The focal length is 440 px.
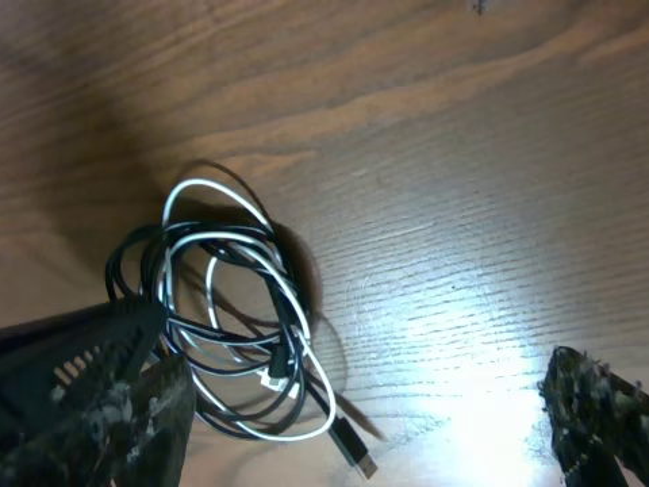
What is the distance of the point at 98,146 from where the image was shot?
0.968 feet

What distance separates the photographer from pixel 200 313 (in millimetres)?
309

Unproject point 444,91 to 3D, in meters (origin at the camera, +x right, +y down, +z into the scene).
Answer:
(0.060, -0.076, 0.215)

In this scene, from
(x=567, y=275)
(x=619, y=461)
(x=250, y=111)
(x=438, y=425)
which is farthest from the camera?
(x=438, y=425)

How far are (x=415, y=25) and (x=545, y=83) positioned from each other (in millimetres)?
69

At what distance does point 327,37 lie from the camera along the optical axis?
226 mm

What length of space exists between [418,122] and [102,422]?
0.642 feet

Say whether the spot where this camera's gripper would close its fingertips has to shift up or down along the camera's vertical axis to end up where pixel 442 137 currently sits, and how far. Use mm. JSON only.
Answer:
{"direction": "up", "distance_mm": 89}

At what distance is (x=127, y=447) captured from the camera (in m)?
0.079

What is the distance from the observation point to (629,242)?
206 millimetres

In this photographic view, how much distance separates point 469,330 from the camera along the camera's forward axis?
0.249m

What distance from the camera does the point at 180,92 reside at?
0.264 metres

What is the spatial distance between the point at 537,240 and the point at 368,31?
13.8 cm

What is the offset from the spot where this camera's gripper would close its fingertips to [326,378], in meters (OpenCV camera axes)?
(-0.006, 0.052, 0.190)

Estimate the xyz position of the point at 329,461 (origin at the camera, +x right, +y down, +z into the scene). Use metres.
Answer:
(0.004, 0.156, 0.314)

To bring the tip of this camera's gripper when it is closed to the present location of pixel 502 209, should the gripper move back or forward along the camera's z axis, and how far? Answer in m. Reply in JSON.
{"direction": "forward", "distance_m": 0.128}

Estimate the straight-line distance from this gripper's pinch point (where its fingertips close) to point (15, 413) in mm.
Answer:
164

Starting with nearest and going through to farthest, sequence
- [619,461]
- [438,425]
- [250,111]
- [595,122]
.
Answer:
[619,461]
[595,122]
[250,111]
[438,425]

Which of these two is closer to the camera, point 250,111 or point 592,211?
point 592,211

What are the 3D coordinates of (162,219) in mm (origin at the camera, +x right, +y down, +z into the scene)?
(-103, -15, 291)

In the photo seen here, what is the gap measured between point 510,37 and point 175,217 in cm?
22.1

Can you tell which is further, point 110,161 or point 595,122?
point 110,161

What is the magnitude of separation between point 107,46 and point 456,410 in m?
0.306

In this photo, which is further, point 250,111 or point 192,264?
point 192,264

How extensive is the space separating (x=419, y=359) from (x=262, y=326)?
10.5cm

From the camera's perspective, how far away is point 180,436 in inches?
3.96

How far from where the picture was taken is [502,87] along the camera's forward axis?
0.675 feet
